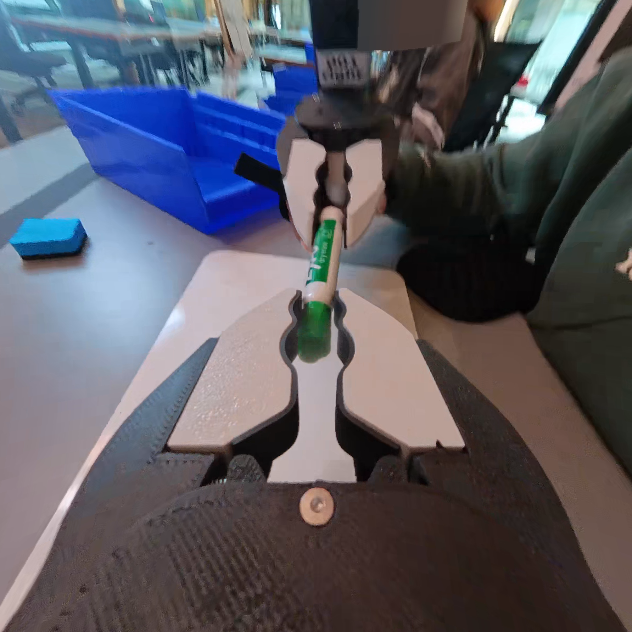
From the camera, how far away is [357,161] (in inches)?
8.20

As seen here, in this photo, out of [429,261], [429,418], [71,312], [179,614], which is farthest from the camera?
[429,261]

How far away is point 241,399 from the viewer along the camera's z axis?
0.245 ft

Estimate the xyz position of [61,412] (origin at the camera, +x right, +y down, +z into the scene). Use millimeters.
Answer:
(-169, 64, 194)

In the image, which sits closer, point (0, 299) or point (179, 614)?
point (179, 614)

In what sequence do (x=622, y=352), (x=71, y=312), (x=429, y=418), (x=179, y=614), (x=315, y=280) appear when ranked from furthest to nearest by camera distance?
(x=71, y=312), (x=622, y=352), (x=315, y=280), (x=429, y=418), (x=179, y=614)

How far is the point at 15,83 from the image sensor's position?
10.057ft

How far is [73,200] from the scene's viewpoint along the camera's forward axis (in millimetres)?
388

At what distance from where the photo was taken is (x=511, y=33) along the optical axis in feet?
13.933

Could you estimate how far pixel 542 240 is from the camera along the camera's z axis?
1.075 ft

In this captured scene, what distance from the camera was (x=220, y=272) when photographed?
0.311 m

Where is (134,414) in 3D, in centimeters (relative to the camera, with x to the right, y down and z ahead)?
(-4.4, 2.4, 7.1)

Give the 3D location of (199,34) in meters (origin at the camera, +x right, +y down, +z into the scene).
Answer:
(-1.368, -3.320, 3.326)

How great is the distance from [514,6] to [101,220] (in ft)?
22.138

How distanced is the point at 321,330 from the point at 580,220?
0.958 feet

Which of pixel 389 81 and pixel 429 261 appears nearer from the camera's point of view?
pixel 429 261

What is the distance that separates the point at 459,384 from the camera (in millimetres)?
79

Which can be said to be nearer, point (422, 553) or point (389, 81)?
point (422, 553)

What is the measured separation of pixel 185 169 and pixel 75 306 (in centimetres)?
16.9

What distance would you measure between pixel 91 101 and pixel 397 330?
1.857 ft

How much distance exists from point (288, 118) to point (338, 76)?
50mm

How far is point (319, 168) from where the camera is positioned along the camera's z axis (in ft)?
0.691

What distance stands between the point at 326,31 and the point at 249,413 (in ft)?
0.818
